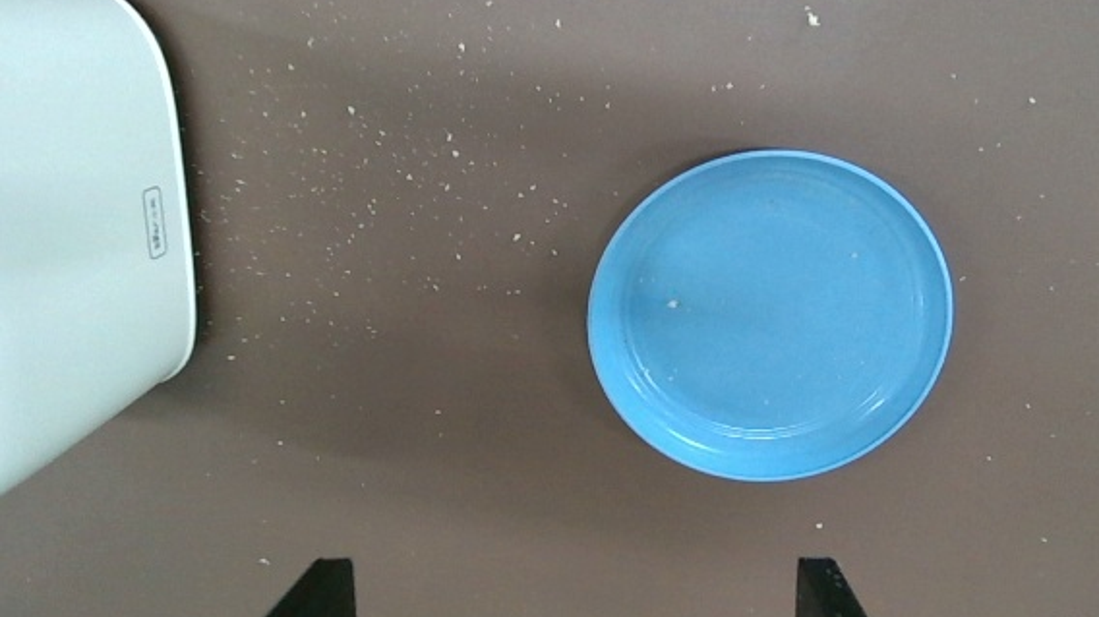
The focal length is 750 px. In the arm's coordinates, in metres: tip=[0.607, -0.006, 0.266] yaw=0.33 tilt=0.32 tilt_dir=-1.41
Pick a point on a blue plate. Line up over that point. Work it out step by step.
Blue plate: at (771, 302)
Where the gripper would land: (628, 225)
Offset right in the picture: about 0.078 m
Offset up in the picture: about -0.052 m
Picture right, in the arm's axes = (cos(yaw), sin(yaw)) = (cos(0.33), sin(0.33)) = (0.946, 0.324)
Picture up, in the arm's axes = (-sin(yaw), cos(yaw)) = (-0.324, 0.946)
Move = offset right * picture right + offset up * picture up = 0.078 * (0.946, 0.324) + (-0.052) * (-0.324, 0.946) = (0.091, -0.024) m
Goal = tip + move = (0.607, -0.006) + (0.091, -0.024) = (0.698, -0.030) m
Length of the move = sqrt(0.091^2 + (-0.024)^2) = 0.094 m
Lined up before moving (within 0.02 m)? 0.094 >= 0.02, so no
